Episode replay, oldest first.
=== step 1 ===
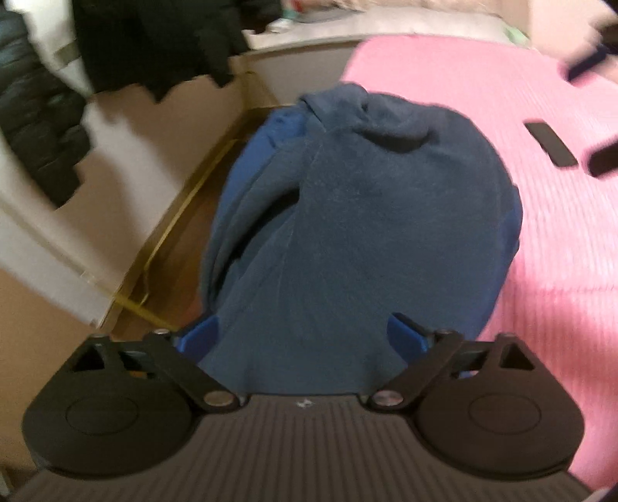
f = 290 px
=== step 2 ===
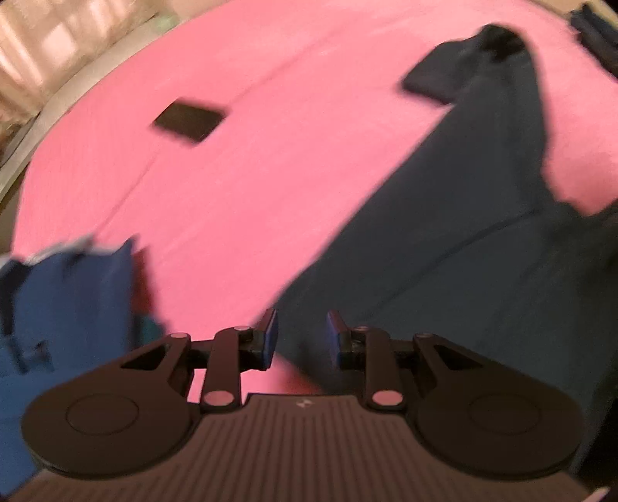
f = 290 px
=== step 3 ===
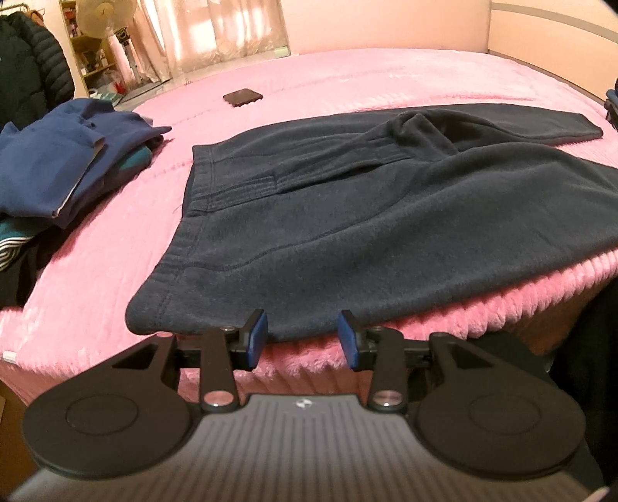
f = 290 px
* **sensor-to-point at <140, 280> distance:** 0.250 metres.
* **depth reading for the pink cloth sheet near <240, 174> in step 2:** 0.311 metres.
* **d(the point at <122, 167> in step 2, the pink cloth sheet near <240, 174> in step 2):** 0.233 metres.
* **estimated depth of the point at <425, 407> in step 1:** 0.055 metres.
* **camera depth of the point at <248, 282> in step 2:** 0.254 metres.
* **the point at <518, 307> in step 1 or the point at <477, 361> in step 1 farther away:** The point at <518, 307> in step 1.
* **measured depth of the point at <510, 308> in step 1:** 0.313 metres.
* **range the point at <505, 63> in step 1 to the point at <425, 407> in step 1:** 1.146 metres.
